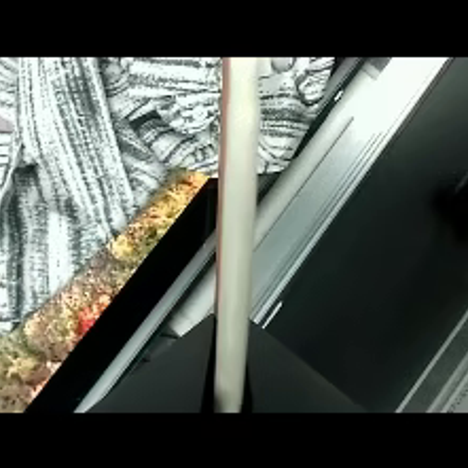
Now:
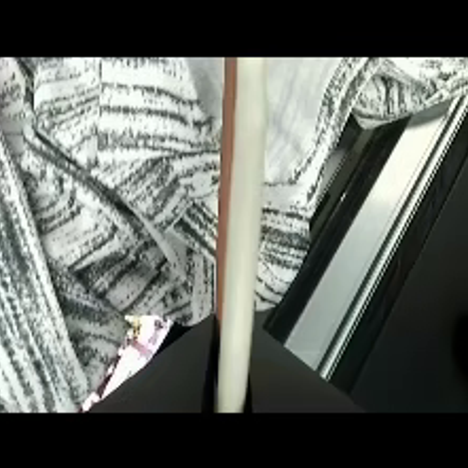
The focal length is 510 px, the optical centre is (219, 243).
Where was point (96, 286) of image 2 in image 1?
[144, 138]
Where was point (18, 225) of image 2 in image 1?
[90, 82]
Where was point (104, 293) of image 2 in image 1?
[150, 144]
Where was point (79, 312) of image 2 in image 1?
[131, 151]
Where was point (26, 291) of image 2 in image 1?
[94, 126]
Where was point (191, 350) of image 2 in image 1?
on the gripper
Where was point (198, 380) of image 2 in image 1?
on the gripper
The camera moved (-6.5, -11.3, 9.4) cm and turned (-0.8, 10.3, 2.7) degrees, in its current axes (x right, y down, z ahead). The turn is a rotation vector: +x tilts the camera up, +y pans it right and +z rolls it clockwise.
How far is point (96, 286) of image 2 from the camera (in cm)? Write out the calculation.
Match in image 1: (144, 138)
Lens distortion: small
Corrected for the turn = (144, 138) rotated by (0.8, -10.3, -2.7) degrees = (41, 132)
Parallax in y = 132 − 286 = -154 px
Pixels from centre = 132 − 243 = -111 px
Depth = (focal length × move down − pixels from centre × move ahead) ÷ parallax = (510 × (-11.3) − (-111) × 9.4) ÷ (-154) = (-5763 − (-1043.4)) ÷ (-154) = -4719.6 ÷ (-154) = 30.6 cm
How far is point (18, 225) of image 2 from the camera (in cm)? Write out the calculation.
Match in image 1: (90, 82)
Lens distortion: small
Corrected for the turn = (90, 82) rotated by (0.8, -10.3, -2.7) degrees = (-23, 72)
Parallax in y = 72 − 225 = -153 px
Pixels from centre = 72 − 243 = -171 px
Depth = (focal length × move down − pixels from centre × move ahead) ÷ parallax = (510 × (-11.3) − (-171) × 9.4) ÷ (-153) = (-5763 − (-1607.4)) ÷ (-153) = -4155.6 ÷ (-153) = 27.2 cm
